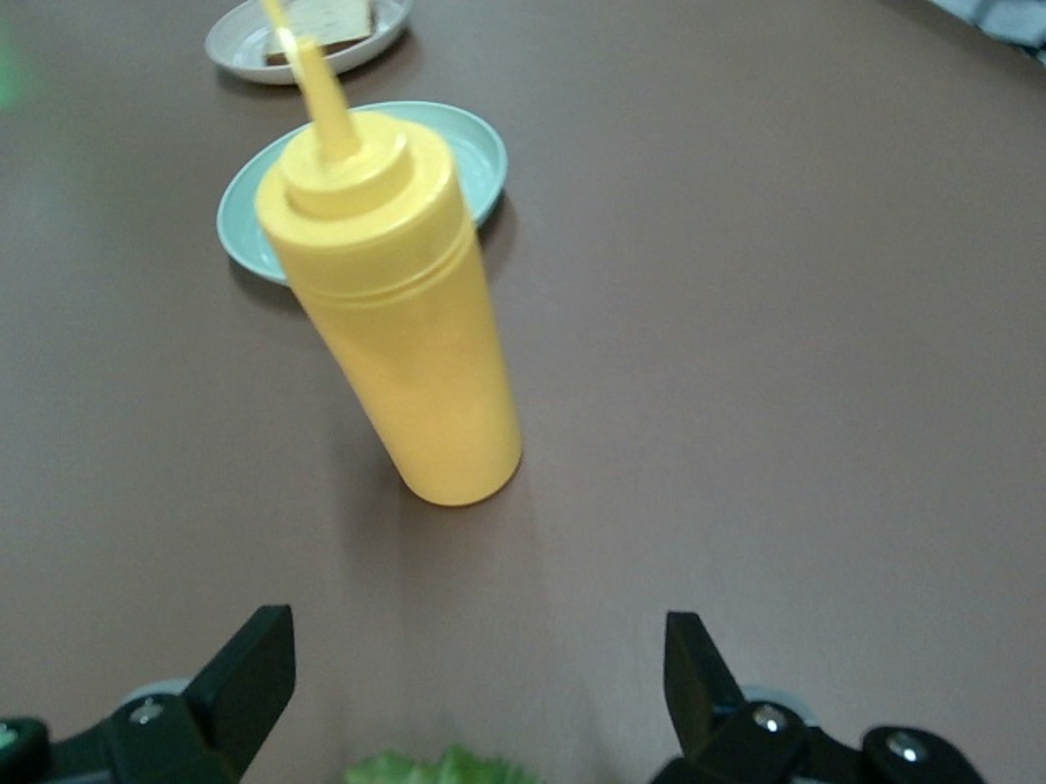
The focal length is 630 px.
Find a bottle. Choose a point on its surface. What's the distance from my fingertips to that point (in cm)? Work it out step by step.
Where the fingertips would meet: at (485, 624), depth ≈ 16.4 cm
Bottle: at (401, 325), depth ≈ 19.6 cm
Forward = object depth - fingertip depth = 19.6 - 16.4 = 3.2 cm
Right of the fingertips ≈ -2.8 cm
Down from the fingertips ≈ -8.1 cm
Total distance = √(forward² + right² + down²) = √(3.2² + (-2.8)² + (-8.1)²) = 9.1 cm
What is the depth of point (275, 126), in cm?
53.9
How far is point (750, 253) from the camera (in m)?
0.379
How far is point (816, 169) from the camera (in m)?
0.419
